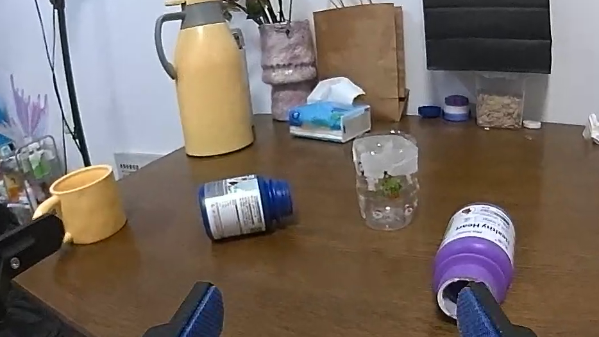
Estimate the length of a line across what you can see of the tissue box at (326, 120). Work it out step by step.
Real size: about 16.3 cm
Edges: (289, 118), (370, 124)
Apparent size = sqrt((370 - 289)^2 + (124 - 118)^2) = 81 px
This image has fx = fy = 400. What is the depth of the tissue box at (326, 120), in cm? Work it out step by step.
Distance from the camera = focal length * real size / apparent size = 400 * 16.3 / 81 = 80.5 cm
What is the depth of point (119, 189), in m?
0.60
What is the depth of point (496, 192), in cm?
48.9
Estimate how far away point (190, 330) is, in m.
0.09
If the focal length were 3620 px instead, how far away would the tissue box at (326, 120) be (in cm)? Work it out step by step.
Distance from the camera = focal length * real size / apparent size = 3620 * 16.3 / 81 = 728.5 cm
